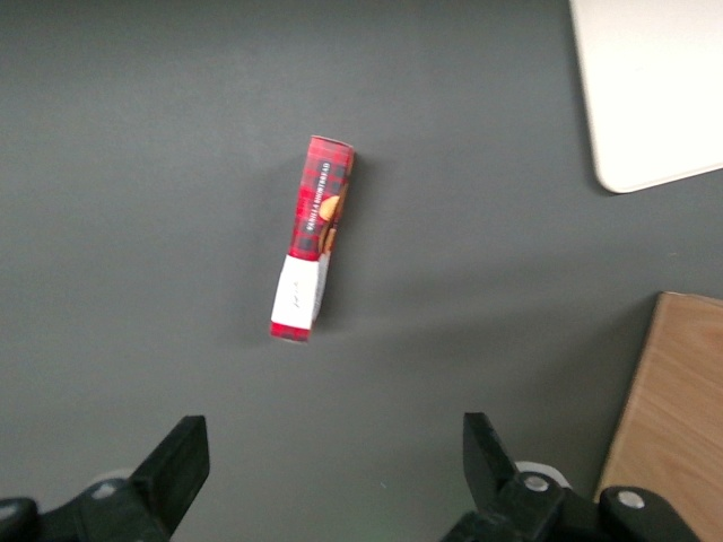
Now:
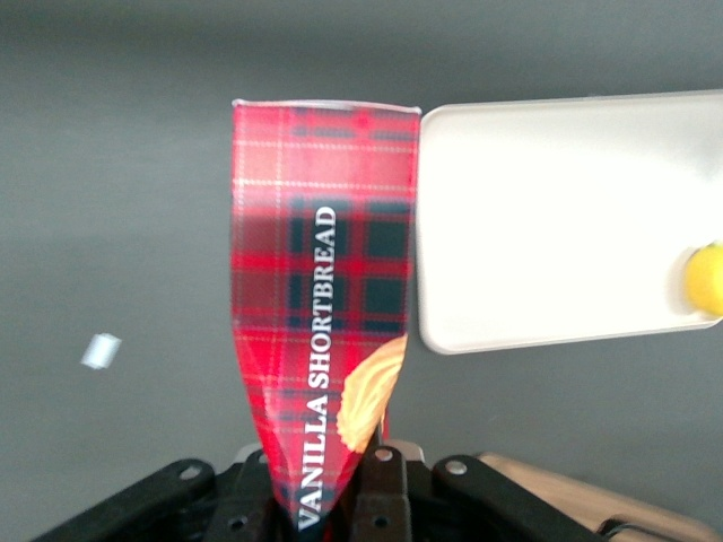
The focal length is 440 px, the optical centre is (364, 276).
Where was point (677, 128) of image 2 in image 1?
out of view
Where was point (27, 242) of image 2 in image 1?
[253, 150]
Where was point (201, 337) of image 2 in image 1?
[405, 212]
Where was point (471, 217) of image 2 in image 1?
[638, 53]
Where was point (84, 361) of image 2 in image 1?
hidden
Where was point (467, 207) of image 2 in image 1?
[633, 44]
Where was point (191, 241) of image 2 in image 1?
[386, 124]
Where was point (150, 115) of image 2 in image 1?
[339, 16]
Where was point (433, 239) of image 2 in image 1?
[603, 83]
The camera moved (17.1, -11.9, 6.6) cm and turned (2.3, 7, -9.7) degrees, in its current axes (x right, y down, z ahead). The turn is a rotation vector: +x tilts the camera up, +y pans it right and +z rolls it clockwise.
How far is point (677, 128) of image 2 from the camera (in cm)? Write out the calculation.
Same point in image 1: out of view, so can't triangulate
Estimated depth ≈ 48.5 cm
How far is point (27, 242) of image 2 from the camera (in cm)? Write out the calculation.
Same point in image 1: (253, 150)
Lens distortion: small
Without the rotation = (253, 150) rotated by (-2.3, -7, 9.7) degrees = (218, 143)
Shift in x = 218 - 27 = 191 px
Pixels from centre = 218 - 364 = -146 px
Depth = (focal length · move right - pixels from centre · move ahead) / shift = (440 · 17.1 - (-146) · 6.6) / 191 = (7524 - (-963.6)) / 191 = 8487.6 / 191 = 44.4 cm
